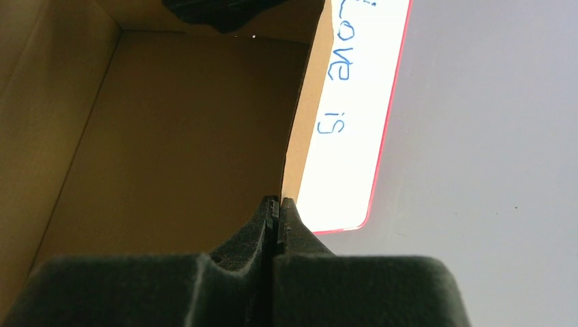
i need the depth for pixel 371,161 Roughly 51.3 centimeters.
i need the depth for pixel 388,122 Roughly 55.4 centimeters.
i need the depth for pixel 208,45 Roughly 23.6 centimeters.
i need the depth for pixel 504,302 Roughly 48.9 centimeters.
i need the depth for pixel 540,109 Roughly 48.1 centimeters.
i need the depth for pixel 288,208 Roughly 12.1 centimeters.
